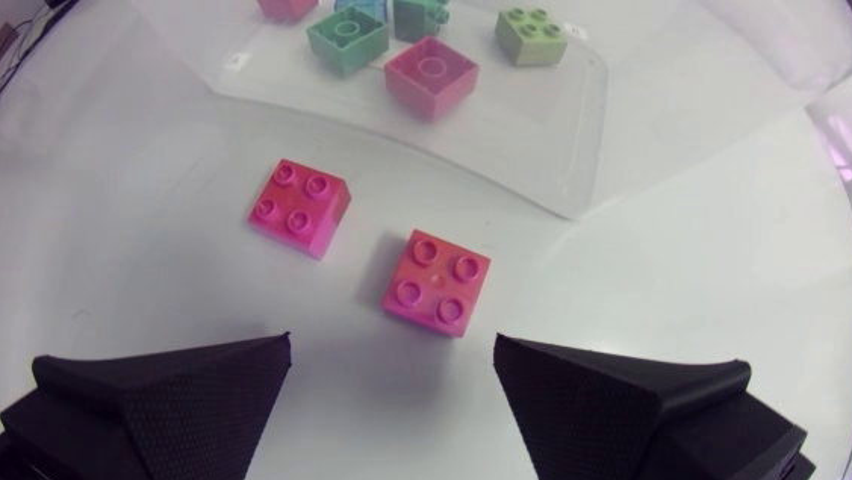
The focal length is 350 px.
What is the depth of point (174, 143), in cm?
16.7
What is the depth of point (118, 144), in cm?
17.1
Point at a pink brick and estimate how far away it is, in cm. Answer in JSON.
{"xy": [442, 271], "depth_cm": 12.4}
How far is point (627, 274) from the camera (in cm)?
14.0
